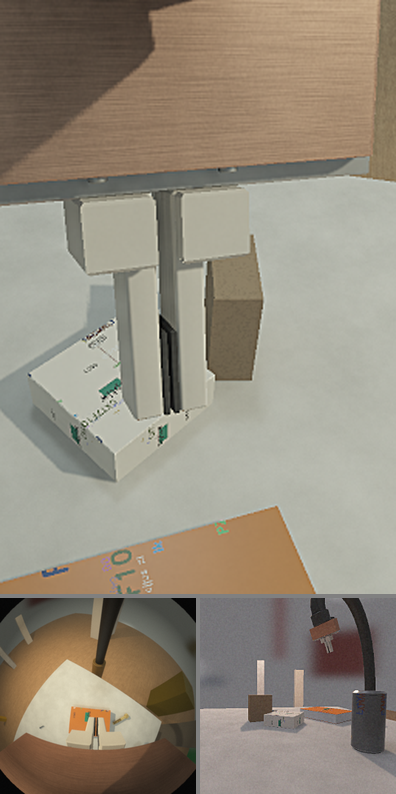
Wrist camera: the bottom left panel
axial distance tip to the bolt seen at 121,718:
25 cm.
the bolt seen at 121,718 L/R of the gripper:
Right.
